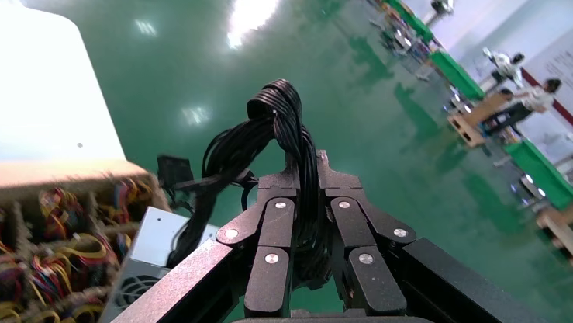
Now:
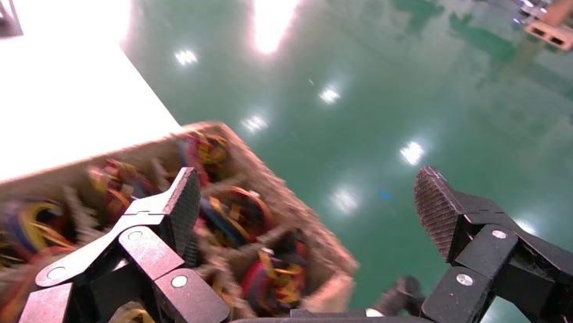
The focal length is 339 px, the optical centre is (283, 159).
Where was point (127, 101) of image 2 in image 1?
[78, 96]
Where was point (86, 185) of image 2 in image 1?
[33, 206]
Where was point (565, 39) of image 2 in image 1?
[473, 137]
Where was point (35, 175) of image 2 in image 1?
out of view
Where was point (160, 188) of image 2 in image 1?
[90, 216]
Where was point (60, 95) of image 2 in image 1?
[13, 72]
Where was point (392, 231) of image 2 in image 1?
hidden
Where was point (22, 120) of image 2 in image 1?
out of view
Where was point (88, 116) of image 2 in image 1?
[36, 101]
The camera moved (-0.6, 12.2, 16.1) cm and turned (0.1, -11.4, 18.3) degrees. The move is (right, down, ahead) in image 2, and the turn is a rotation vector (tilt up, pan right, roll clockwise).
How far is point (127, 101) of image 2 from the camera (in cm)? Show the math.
Same point in image 1: (78, 96)
Lens distortion: small
Without the rotation = (78, 96) rotated by (-0.1, 11.4, -18.3) degrees = (152, 154)
Disparity in y = 154 − 101 = 53 px
Pixels from centre = 154 − 159 = -5 px
Depth = (focal length × move down − pixels from centre × move ahead) ÷ disparity = (339 × 12.2 − (-5) × 16.1) ÷ 53 = (4135.8 − (-80.5)) ÷ 53 = 4216.3 ÷ 53 = 79.6 cm
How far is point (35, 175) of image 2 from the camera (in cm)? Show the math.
Same point in image 1: out of view, so can't triangulate
Estimated depth ≈ 32.3 cm
